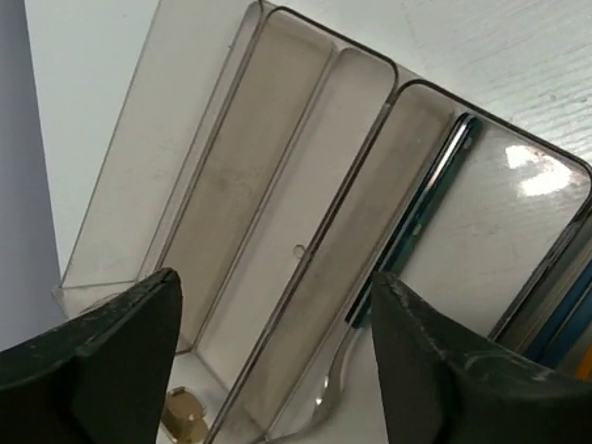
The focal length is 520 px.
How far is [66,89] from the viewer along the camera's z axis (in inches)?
17.94

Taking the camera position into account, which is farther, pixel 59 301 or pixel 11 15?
pixel 11 15

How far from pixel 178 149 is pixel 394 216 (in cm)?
16.3

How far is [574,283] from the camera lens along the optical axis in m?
0.207

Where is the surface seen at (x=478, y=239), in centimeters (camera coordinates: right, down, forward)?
(8.3, 0.8, 23.4)

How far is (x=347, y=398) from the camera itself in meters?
0.275

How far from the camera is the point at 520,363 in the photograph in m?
0.082

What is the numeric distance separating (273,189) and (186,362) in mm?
130

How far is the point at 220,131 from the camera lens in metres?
0.335

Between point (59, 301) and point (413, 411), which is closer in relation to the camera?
point (413, 411)

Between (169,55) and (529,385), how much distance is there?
0.281 m

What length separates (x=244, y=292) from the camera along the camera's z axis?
0.322 m

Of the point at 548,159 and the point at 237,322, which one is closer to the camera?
the point at 548,159

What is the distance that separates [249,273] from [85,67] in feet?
0.825

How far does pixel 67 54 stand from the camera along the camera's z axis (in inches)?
17.87

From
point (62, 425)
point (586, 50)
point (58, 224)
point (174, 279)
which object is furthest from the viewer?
point (58, 224)

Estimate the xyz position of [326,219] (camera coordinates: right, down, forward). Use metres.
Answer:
(0.013, -0.001, 0.213)

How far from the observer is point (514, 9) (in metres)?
0.226

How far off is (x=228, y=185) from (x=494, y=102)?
6.57 inches

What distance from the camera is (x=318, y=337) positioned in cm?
28.5

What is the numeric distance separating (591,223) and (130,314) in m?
0.182

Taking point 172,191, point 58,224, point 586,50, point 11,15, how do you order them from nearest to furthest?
point 586,50, point 172,191, point 58,224, point 11,15

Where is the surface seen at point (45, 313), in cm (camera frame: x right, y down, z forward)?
(-23.7, 8.7, 48.0)
